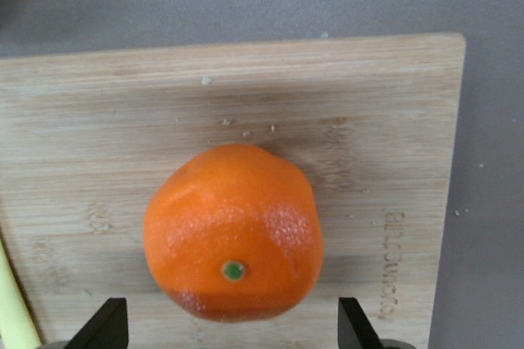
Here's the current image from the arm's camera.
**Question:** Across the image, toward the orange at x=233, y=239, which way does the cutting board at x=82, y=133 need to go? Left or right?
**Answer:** Right

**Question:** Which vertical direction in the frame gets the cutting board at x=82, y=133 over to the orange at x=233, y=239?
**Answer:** Down

